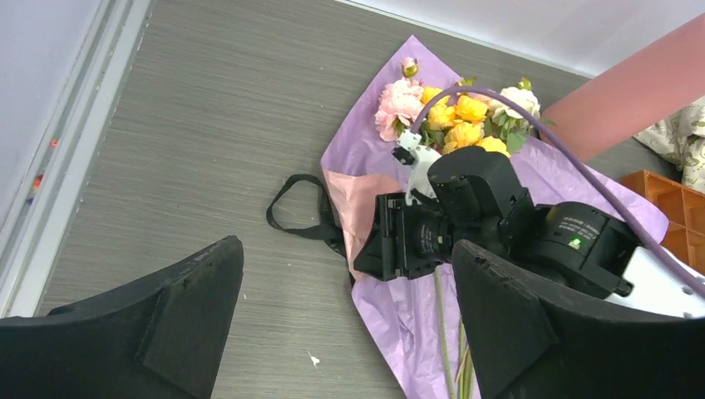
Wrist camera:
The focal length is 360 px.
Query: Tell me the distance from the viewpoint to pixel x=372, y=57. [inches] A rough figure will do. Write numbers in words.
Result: twenty-five inches
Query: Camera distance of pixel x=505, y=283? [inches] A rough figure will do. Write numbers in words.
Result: four inches
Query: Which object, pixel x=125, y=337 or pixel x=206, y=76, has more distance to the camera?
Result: pixel x=206, y=76
